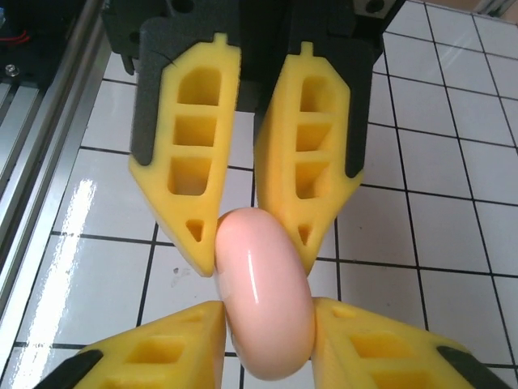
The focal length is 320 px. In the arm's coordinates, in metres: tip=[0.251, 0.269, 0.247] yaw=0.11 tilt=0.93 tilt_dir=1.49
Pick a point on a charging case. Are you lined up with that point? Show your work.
Charging case: at (264, 301)
Where the gripper would land, going straight down: (265, 316)
Gap right in the picture: about -0.005 m
Gap up in the picture: about 0.002 m
Picture right, in the arm's axes = (cos(yaw), sin(yaw)) = (cos(0.11), sin(0.11)) = (0.994, 0.110)
Picture up, in the arm's axes = (-sin(yaw), cos(yaw)) = (-0.110, 0.994)
Move = gap right * picture right + gap up * picture up = -0.005 * (0.994, 0.110) + 0.002 * (-0.110, 0.994) = (-0.005, 0.001) m
Goal = tip + move = (0.251, 0.269) + (-0.005, 0.001) = (0.246, 0.270) m
Length of the move = sqrt((-0.005)^2 + 0.001^2) = 0.005 m
Lined up (within 0.02 m)? 0.005 < 0.02, so yes
